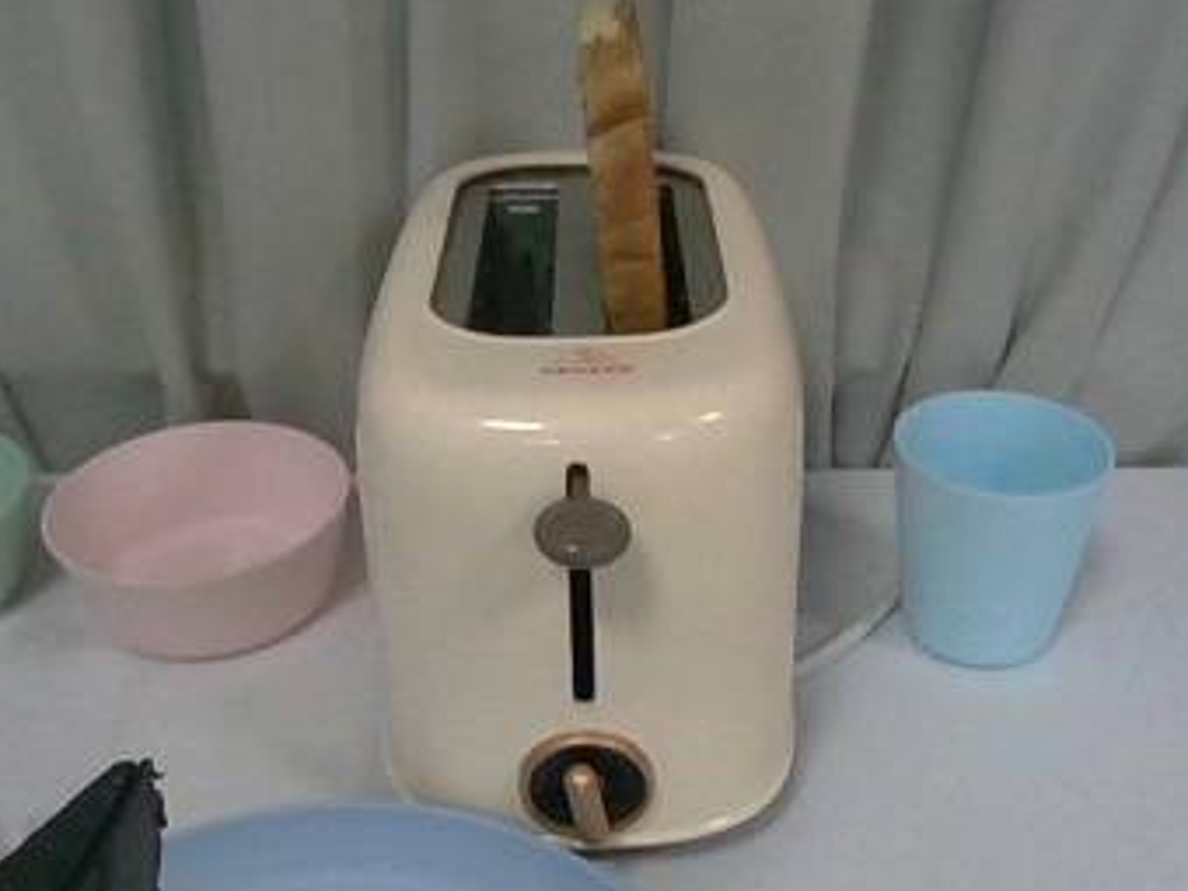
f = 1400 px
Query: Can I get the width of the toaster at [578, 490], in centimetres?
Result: approximately 12.1 centimetres
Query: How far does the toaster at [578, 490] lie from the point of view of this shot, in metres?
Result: approximately 0.356 metres
